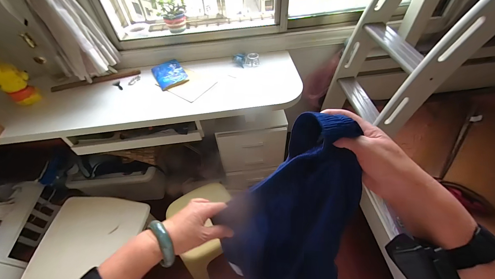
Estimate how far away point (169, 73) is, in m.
1.12
